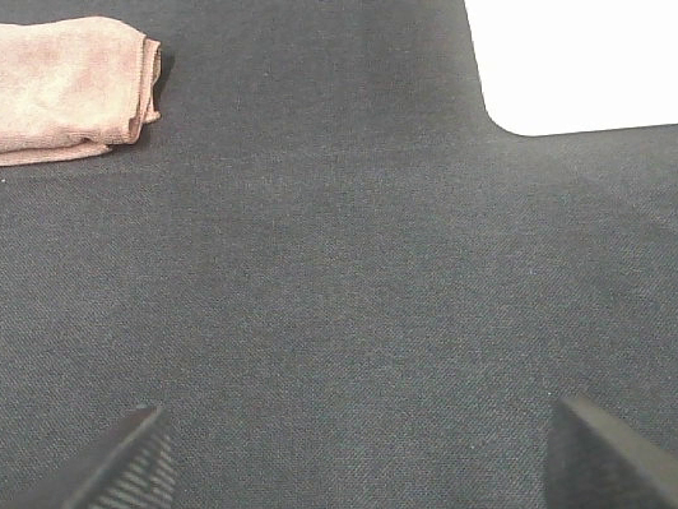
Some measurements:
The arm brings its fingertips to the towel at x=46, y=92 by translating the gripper 21.5 cm left, 3.5 cm up and 38.8 cm forward.
